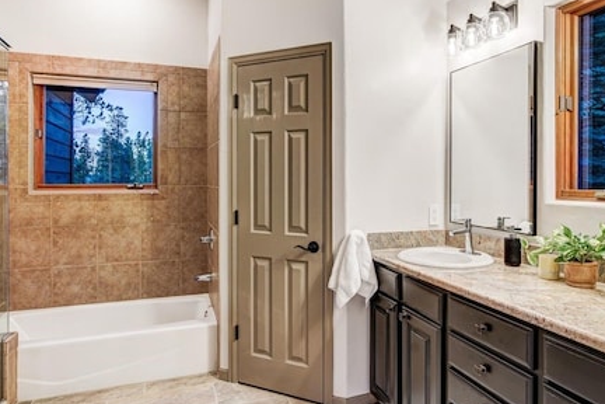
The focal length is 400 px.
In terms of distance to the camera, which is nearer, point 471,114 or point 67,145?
point 471,114

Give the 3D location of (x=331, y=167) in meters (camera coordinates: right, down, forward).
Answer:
(0.17, -0.21, 2.36)

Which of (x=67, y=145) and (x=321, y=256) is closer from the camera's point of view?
(x=321, y=256)

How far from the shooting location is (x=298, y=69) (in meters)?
2.41

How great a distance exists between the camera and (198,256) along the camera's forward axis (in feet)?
11.7

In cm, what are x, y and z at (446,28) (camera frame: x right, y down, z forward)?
(96, -116, 260)

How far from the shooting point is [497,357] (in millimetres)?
1470

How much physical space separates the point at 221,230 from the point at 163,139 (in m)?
1.19

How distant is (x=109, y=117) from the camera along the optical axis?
11.2 feet

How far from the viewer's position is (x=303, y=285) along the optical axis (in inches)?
97.6

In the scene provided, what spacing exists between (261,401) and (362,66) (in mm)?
2098

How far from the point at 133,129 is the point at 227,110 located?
125 centimetres

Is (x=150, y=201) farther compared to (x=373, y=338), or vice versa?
(x=150, y=201)

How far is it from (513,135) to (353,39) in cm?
105

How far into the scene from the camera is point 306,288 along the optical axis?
2474mm

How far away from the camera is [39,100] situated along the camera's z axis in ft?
10.6

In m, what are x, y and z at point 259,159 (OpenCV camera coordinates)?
(-0.27, -0.28, 2.58)

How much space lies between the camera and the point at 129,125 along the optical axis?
11.3 feet

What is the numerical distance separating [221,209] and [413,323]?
4.60ft

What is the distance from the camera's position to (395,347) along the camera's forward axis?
84.0 inches

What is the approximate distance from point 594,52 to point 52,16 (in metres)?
3.63
